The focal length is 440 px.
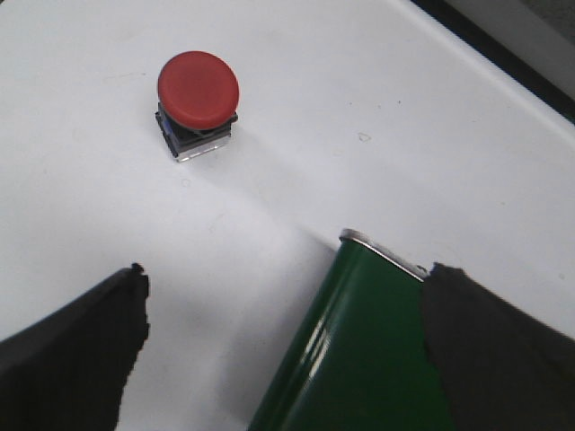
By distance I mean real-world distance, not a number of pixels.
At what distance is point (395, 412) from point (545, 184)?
0.733 ft

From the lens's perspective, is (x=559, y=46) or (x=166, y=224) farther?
(x=559, y=46)

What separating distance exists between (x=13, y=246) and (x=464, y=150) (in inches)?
11.72

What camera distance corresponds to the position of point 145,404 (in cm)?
24.7

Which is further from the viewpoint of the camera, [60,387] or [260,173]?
[260,173]

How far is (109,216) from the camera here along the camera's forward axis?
25.9 centimetres

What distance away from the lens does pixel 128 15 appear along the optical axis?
0.927 feet

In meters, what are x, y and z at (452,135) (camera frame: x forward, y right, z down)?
(0.325, 0.121, -0.044)

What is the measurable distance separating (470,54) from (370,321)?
23.4cm

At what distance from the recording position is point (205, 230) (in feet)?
0.89

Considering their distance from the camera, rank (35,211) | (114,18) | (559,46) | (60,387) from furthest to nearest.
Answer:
1. (559,46)
2. (114,18)
3. (35,211)
4. (60,387)

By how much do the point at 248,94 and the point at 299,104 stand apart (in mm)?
35

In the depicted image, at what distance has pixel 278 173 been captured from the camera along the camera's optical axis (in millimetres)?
289

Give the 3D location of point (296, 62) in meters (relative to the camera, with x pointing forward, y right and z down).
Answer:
(0.305, 0.006, -0.092)

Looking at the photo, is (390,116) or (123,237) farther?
(390,116)

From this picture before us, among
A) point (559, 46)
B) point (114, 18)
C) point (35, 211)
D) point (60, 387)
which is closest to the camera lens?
point (60, 387)

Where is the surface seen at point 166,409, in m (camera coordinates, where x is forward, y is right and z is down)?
(0.249, -0.068, 0.120)

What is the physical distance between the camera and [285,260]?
0.28 m

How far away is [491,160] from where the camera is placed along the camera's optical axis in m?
0.33

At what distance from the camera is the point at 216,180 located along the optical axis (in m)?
0.28

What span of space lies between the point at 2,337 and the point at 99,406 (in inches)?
7.34

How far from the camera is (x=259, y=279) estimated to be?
0.27m

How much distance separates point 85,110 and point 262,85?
111 mm
